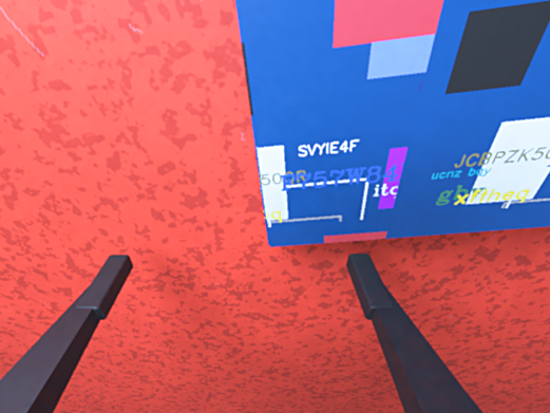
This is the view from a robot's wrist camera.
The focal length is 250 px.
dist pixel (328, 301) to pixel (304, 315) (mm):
22
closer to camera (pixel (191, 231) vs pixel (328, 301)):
pixel (191, 231)
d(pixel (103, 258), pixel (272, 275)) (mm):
98
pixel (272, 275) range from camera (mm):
152
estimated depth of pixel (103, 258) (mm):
137
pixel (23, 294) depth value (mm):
155
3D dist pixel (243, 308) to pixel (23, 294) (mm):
145
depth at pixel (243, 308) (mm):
173
